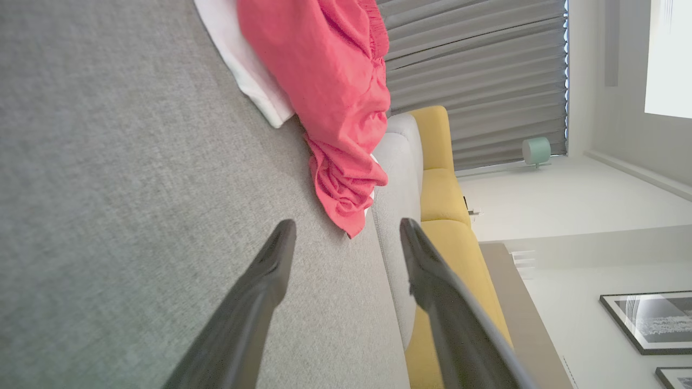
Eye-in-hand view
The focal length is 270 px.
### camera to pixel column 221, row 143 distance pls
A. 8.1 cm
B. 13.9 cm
B.

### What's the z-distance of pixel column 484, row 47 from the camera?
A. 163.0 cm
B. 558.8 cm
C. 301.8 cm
C.

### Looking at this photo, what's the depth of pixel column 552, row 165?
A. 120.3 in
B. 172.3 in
A.

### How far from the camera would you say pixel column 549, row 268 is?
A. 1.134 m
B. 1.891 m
B.

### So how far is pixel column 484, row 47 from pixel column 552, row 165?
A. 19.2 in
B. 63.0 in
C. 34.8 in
B.

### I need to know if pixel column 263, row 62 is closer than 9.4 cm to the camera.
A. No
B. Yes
A.

